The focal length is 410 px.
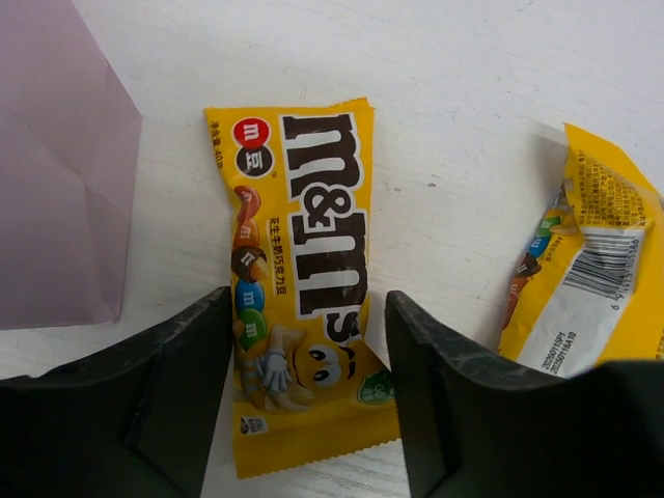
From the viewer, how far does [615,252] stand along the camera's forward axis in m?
0.143

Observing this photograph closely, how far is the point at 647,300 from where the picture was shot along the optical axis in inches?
5.40

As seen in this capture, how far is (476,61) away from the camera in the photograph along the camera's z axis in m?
0.177

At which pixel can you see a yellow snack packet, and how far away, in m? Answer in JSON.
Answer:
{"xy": [300, 270], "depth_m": 0.131}

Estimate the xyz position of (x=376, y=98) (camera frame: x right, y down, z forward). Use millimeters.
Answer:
(21, -64, 168)

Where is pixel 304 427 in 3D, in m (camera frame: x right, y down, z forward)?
(-0.006, 0.057, 0.131)

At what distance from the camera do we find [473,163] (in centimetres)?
17.1

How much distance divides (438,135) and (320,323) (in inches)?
3.77

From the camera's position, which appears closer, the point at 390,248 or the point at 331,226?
the point at 331,226

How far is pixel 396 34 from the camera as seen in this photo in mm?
173

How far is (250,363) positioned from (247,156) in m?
0.070

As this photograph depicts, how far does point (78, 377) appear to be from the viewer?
0.227 ft

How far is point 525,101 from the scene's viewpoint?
0.178 metres

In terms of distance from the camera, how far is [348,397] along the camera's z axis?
130mm

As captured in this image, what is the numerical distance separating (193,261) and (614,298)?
147mm

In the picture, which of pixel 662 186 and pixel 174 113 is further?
pixel 662 186

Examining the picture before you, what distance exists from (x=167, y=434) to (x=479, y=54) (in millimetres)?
186

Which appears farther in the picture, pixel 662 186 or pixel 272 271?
pixel 662 186
